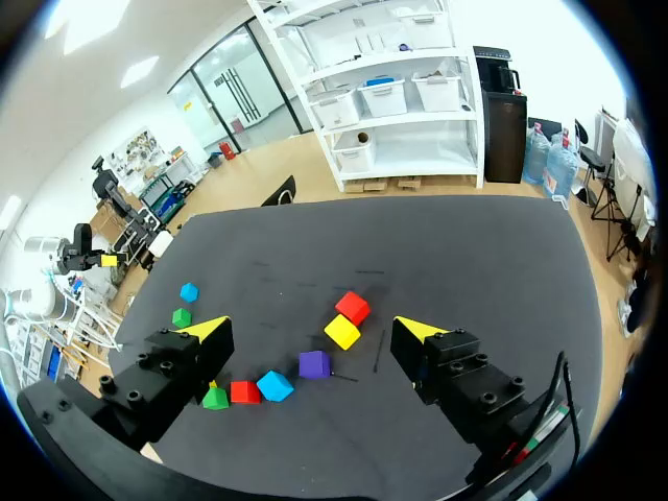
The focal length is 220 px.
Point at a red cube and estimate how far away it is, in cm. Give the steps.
Position in the image: (351, 307)
Endpoints: (346, 317), (362, 297)
Span in pixels = sqrt((362 - 346)^2 + (317 - 297)^2) = 26 px
Physical span: about 3.2 cm
Distance from the camera = focal length * physical span / span in pixels = 220 * 3.2 / 26 = 27.1 cm
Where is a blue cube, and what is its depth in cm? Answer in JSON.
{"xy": [275, 386], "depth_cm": 22.6}
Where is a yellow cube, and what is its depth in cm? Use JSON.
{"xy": [341, 329], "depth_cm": 25.1}
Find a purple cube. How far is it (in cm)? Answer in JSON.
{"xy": [314, 362], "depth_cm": 23.3}
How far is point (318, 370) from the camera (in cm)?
22.5
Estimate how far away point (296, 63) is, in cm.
123.4
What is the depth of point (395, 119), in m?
1.160
